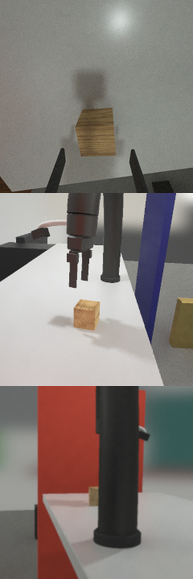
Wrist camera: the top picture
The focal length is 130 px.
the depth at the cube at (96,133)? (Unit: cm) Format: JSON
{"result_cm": 19.3}
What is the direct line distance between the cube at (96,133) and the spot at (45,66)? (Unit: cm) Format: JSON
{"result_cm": 14.2}
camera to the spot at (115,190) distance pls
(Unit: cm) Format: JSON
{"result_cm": 159.4}
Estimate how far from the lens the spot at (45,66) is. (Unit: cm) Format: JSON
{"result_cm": 22.2}
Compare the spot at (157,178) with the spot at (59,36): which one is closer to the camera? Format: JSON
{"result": "spot at (59,36)"}
